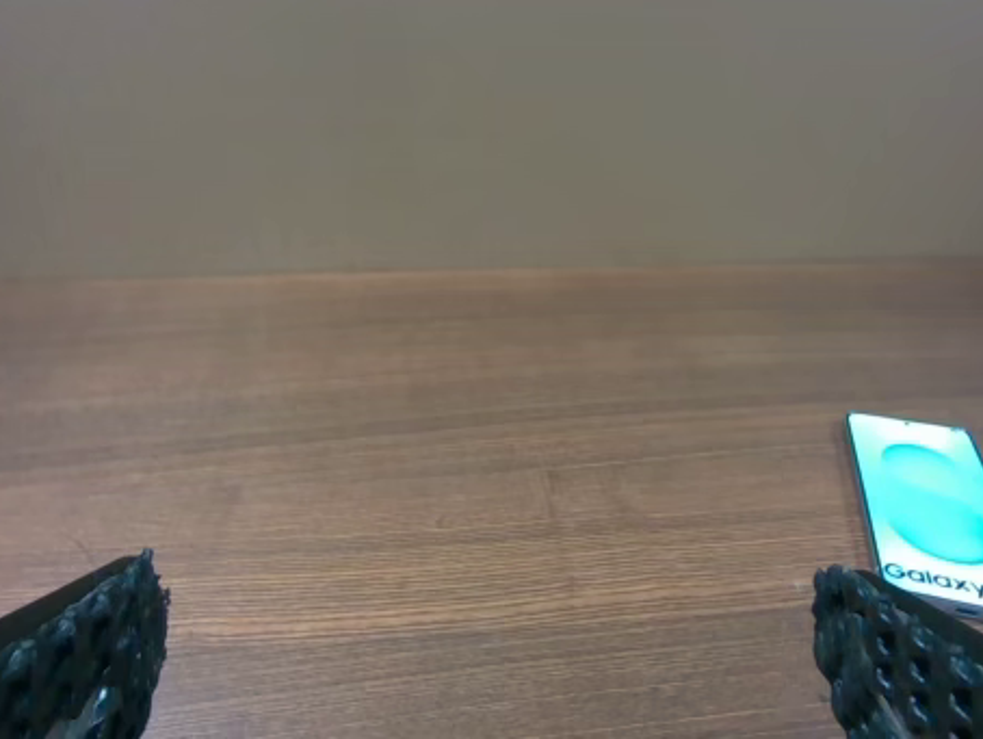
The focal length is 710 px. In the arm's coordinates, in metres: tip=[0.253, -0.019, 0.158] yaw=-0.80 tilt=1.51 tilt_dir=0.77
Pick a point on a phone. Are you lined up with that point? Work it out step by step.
Phone: at (949, 551)
Spot straight below the gripper: below the picture
Gap right in the picture ≈ 0.213 m
Gap up in the picture ≈ 0.176 m
Picture right, in the arm's axes = (cos(yaw), sin(yaw)) = (cos(-0.80), sin(-0.80)) = (0.697, -0.717)
Picture up, in the arm's axes = (-sin(yaw), cos(yaw)) = (0.717, 0.697)
Move = gap right × picture right + gap up × picture up = 0.213 × (0.697, -0.717) + 0.176 × (0.717, 0.697) = (0.275, -0.030) m
Target = tip + move = (0.253, -0.019) + (0.275, -0.030) = (0.528, -0.049) m
Distance to move = √(0.275² + (-0.030)²) = 0.277 m
Lined up (within 0.02 m)? 0.277 ≥ 0.02, so no
